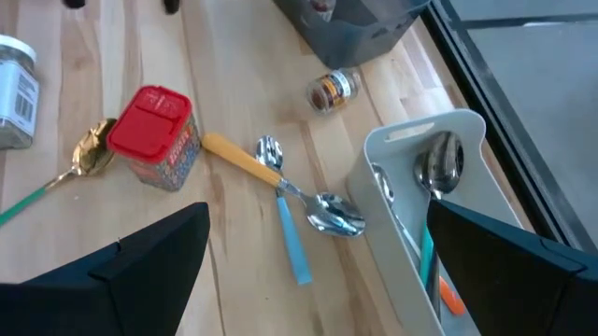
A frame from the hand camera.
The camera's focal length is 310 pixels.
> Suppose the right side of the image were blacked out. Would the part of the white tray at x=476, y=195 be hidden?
yes
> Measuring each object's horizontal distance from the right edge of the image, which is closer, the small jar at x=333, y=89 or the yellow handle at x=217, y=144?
the small jar
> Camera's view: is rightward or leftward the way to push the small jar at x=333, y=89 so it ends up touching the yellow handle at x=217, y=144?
leftward
